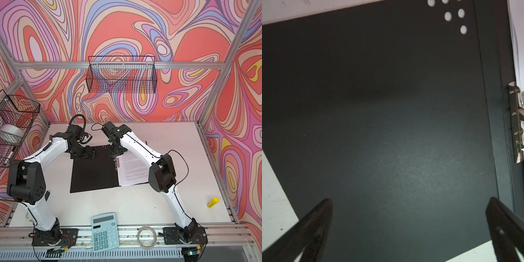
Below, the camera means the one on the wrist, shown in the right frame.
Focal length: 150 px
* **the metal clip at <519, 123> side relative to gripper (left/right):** Right
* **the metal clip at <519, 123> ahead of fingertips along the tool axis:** 11 centimeters
